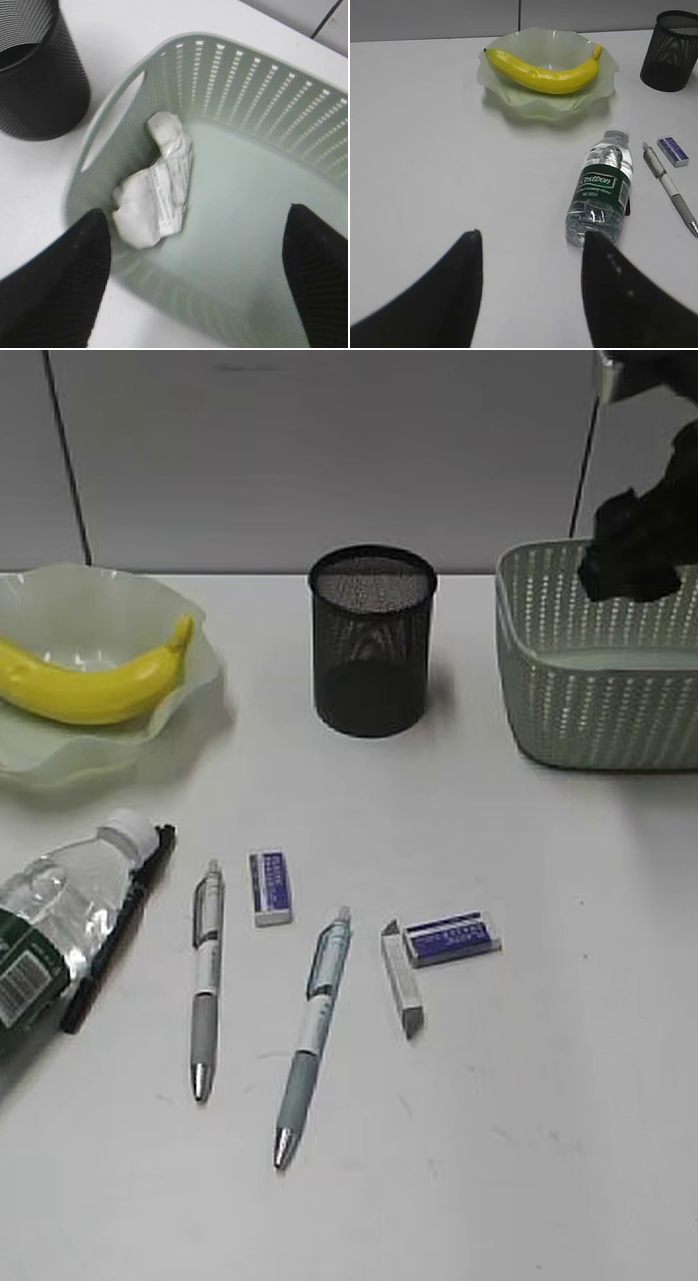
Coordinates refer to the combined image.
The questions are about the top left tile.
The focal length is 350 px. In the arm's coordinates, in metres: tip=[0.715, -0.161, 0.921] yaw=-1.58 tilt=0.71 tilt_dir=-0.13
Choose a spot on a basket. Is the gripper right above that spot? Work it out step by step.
Basket: pixel (274, 95)
Spot straight below the gripper: (178, 249)
Gap right in the picture ≈ 0.055 m
Gap up in the picture ≈ 0.090 m
Picture right, in the arm's axes = (cos(yaw), sin(yaw)) = (cos(-1.58), sin(-1.58)) = (-0.009, -1.000)
Picture up, in the arm's axes = (-sin(yaw), cos(yaw)) = (1.000, -0.009)
Move = gap right · picture right + gap up · picture up = 0.055 · (-0.009, -1.000) + 0.090 · (1.000, -0.009) = (0.090, -0.056) m
New position = tip + move = (0.715, -0.161) + (0.090, -0.056) = (0.805, -0.217) m
Distance to move = √(0.090² + (-0.056)²) = 0.106 m
Lined up (within 0.02 m)? 0.106 ≥ 0.02, so no
